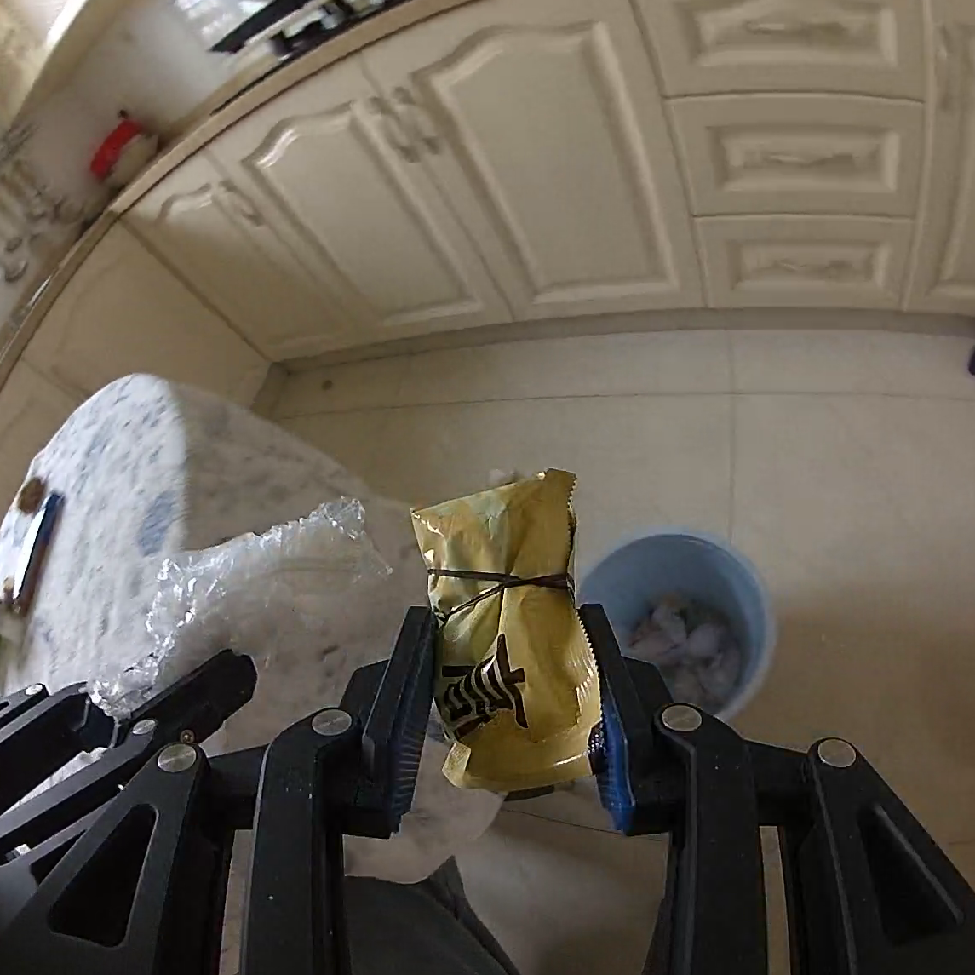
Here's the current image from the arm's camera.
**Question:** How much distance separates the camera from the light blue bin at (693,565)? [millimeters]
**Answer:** It's roughly 634 millimeters from the lens.

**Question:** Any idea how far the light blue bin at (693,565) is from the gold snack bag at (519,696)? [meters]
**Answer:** Roughly 0.595 meters in a straight line.

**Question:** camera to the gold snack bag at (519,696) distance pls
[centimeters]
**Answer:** I'd estimate 9.4 centimeters.

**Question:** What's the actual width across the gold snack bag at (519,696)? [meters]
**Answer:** Looks like 0.030 meters.

